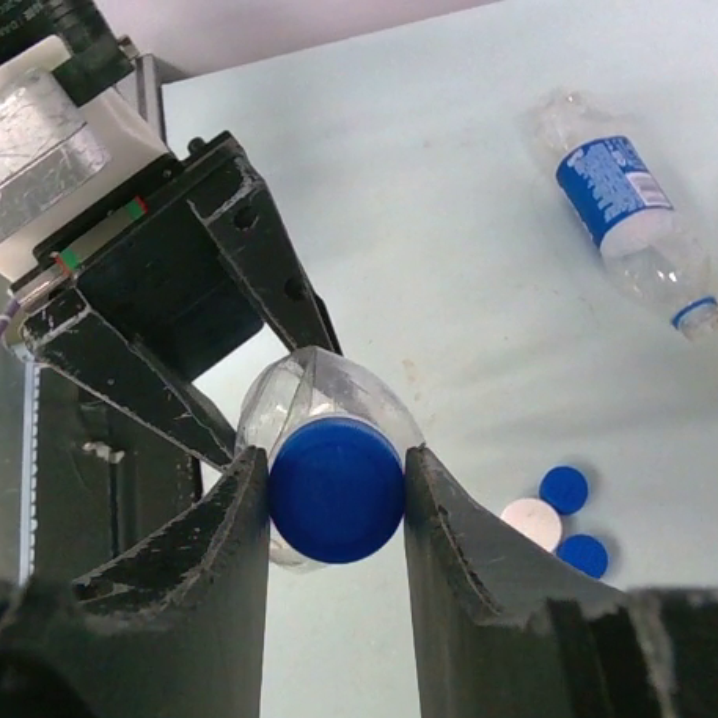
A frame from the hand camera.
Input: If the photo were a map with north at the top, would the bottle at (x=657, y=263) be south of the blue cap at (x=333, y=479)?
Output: No
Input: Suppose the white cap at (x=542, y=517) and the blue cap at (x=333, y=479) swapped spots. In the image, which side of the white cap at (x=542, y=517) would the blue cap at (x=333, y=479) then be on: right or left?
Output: Right
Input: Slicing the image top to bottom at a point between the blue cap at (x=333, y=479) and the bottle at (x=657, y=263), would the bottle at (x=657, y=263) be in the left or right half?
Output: Right
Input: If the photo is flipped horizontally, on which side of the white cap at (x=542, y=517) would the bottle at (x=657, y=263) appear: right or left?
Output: Left
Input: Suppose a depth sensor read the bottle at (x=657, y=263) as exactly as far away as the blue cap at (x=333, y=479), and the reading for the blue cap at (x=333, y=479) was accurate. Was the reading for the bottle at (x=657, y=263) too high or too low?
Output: Too low
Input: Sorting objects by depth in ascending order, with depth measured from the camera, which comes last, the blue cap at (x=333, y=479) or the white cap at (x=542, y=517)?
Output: The white cap
